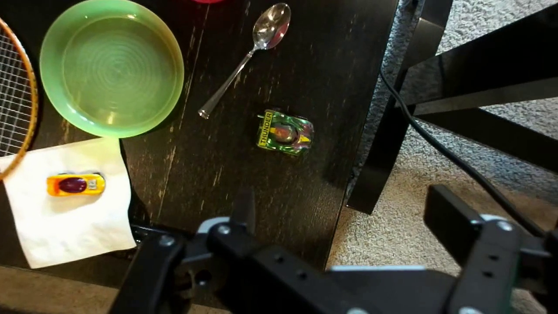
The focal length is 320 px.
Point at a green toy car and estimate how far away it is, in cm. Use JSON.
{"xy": [285, 134], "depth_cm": 43.3}
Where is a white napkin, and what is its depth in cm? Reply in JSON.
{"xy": [72, 228], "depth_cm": 45.4}
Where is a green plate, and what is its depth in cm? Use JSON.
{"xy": [111, 63], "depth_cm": 45.9}
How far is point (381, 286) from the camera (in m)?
0.089
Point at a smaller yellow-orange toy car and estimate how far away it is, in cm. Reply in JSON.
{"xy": [66, 184], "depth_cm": 44.4}
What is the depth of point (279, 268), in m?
0.088
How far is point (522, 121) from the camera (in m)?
0.942
